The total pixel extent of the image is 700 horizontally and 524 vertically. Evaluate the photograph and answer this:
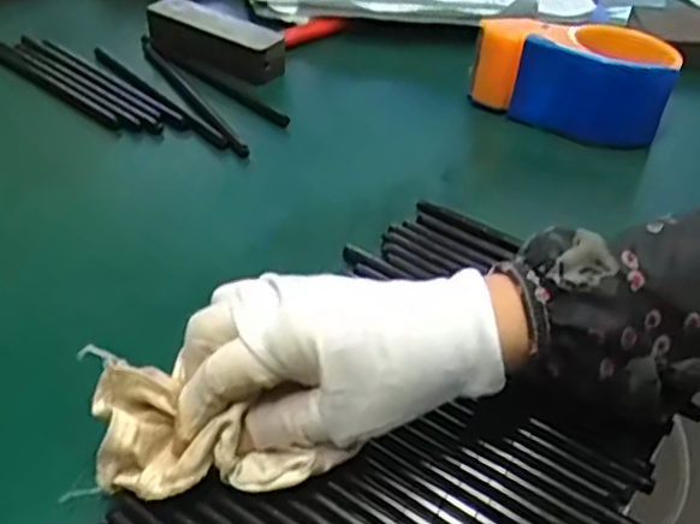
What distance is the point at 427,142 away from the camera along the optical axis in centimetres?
50.7

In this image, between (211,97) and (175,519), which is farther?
(211,97)

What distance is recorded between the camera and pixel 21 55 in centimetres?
57.5

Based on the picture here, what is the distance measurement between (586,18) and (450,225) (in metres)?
0.334

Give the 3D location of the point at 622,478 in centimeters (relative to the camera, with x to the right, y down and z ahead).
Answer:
(11.5, 9.2, 31.0)

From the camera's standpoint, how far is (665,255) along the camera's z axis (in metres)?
0.285

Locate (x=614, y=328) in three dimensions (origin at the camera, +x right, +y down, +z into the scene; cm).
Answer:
(9.7, 2.5, 27.0)

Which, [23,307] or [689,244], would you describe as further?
[23,307]

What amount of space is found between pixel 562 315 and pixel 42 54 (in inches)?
18.86

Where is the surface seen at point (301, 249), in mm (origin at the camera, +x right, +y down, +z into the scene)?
(-30, -8, 450)

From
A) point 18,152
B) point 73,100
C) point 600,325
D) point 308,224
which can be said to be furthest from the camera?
point 18,152

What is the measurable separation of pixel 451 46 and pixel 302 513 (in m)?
0.456

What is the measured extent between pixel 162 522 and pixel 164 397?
0.163 ft

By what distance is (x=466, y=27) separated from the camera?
62.5 cm

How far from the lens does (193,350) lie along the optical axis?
29.9 centimetres

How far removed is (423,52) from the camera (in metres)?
0.630

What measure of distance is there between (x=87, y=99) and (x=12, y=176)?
166mm

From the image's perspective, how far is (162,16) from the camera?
0.591 metres

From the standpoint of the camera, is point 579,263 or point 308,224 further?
point 308,224

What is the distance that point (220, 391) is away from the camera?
279 mm

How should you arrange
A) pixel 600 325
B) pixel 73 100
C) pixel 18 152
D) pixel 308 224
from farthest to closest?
pixel 18 152 → pixel 73 100 → pixel 308 224 → pixel 600 325

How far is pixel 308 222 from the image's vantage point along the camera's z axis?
0.456 meters

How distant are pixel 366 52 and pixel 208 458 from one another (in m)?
0.446
